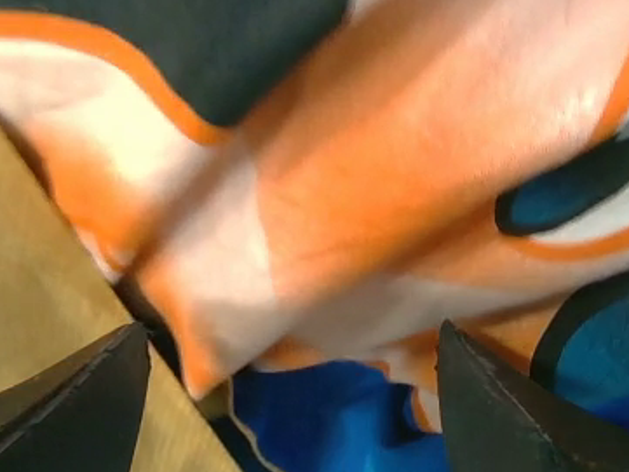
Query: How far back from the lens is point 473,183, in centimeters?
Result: 11.2
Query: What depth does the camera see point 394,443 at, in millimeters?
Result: 175
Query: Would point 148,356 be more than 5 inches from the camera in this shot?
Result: yes
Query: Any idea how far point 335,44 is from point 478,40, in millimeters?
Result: 23
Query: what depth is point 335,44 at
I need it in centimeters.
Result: 11.1
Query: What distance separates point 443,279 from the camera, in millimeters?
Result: 131
